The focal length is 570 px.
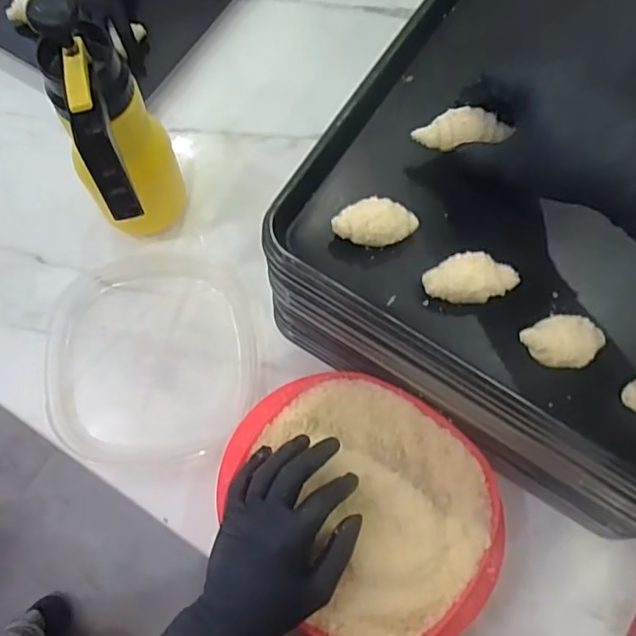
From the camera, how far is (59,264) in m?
0.64

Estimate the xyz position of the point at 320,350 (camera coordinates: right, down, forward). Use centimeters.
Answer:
(0.2, 3.2, 55.2)

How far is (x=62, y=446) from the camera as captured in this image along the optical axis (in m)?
0.56

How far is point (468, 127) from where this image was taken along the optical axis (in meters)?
0.44

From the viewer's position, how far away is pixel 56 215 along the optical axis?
0.66 meters

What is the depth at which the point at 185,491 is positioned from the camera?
558mm

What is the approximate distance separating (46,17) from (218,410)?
36.5cm

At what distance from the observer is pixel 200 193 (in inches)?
26.61

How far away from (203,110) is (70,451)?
16.99 inches

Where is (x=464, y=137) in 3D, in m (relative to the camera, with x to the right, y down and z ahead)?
(0.110, -0.135, 0.444)

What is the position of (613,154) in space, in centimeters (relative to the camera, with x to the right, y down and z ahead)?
(17.5, -9.6, 35.5)

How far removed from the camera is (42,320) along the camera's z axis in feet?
2.00

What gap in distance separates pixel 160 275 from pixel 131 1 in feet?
1.25

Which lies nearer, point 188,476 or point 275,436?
point 275,436

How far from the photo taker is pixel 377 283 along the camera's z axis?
0.45 meters

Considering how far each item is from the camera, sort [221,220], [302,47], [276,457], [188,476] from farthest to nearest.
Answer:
[302,47] > [221,220] > [188,476] > [276,457]

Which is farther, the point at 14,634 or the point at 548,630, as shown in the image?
the point at 14,634

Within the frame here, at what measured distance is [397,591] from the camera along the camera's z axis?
461mm

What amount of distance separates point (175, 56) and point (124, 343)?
0.39m

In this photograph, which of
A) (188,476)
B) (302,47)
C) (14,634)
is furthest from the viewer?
(14,634)

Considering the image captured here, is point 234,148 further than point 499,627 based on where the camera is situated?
Yes

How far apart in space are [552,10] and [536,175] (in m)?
0.27

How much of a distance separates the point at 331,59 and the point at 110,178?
1.262 ft
